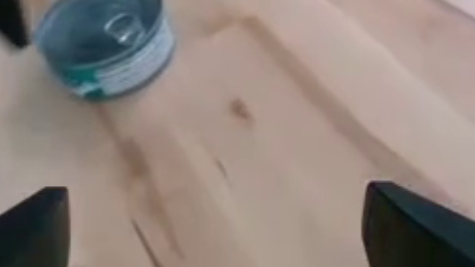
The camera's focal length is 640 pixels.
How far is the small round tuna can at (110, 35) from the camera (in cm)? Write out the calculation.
Actual span: about 7.8 cm
Edges: (50, 66), (166, 8)
Span in the image = sqrt((166 - 50)^2 + (66 - 8)^2) = 130 px
Depth = focal length * actual span / span in the image = 640 * 7.8 / 130 = 38.4 cm
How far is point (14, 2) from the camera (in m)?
0.335
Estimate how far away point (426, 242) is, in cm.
8.5
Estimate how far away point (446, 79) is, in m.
0.348
